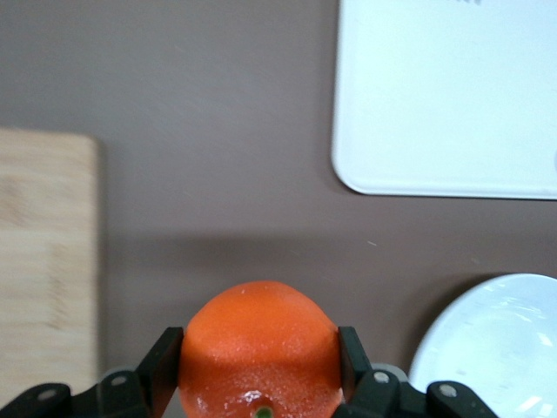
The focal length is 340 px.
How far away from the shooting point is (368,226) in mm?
322

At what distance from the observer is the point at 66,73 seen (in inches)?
10.25

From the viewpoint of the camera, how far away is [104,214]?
10.86 inches

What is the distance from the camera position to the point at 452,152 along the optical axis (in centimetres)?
32.8

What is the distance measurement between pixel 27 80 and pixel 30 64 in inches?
0.49

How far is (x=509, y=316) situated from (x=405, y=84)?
26.5 centimetres

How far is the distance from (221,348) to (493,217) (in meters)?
0.328

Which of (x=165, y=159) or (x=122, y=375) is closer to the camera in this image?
(x=122, y=375)

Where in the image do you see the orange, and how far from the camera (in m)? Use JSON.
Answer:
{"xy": [258, 353], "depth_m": 0.130}

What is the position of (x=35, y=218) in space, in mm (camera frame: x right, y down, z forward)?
(-187, 4, 253)

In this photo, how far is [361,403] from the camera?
9.5cm

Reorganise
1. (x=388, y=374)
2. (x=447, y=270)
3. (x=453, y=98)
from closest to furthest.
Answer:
1. (x=388, y=374)
2. (x=453, y=98)
3. (x=447, y=270)

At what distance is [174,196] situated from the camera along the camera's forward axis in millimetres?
285

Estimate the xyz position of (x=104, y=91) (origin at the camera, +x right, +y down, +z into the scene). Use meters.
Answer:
(-0.141, -0.097, 0.267)

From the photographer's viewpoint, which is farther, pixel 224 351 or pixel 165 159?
pixel 165 159

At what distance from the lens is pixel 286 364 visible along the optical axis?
0.130 metres

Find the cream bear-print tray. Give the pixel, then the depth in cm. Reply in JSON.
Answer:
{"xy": [444, 97], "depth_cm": 32.0}

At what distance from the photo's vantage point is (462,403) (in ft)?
0.313

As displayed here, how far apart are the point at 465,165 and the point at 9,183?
394mm
